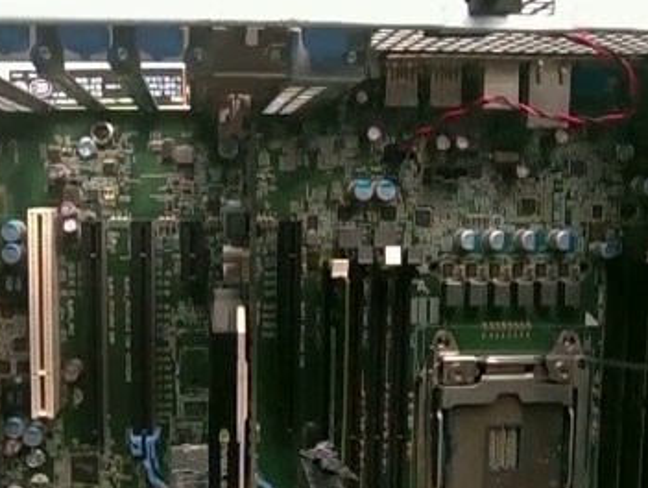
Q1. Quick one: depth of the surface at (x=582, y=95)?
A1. It's about 12.6 in away.

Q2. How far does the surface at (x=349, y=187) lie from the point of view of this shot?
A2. Approximately 12.3 in.

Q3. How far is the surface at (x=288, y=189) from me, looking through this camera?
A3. About 12.1 in from the camera.

